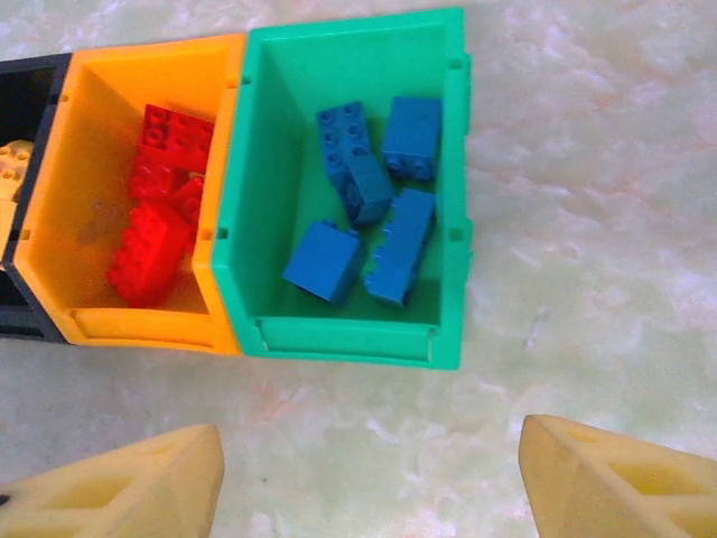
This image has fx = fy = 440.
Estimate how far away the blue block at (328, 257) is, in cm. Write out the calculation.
Physical size: about 3.8 cm
Edge pixels: (311, 292), (342, 232)
Apparent size = sqrt((342 - 311)^2 + (292 - 232)^2) = 68 px
Distance from the camera = focal length * physical size / apparent size = 440 * 3.8 / 68 = 24.6 cm
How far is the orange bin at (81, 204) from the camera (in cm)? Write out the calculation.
Physical size: about 18.2 cm
Edge pixels: (126, 344), (132, 46)
Apparent size = sqrt((132 - 126)^2 + (344 - 46)^2) = 298 px
Distance from the camera = focal length * physical size / apparent size = 440 * 18.2 / 298 = 26.9 cm
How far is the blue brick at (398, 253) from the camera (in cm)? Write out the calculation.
Physical size: about 6.5 cm
Edge pixels: (382, 300), (421, 192)
Apparent size = sqrt((421 - 382)^2 + (300 - 192)^2) = 115 px
Distance from the camera = focal length * physical size / apparent size = 440 * 6.5 / 115 = 24.9 cm
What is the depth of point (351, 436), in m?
0.255
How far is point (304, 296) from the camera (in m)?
0.278
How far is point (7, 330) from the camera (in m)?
0.287
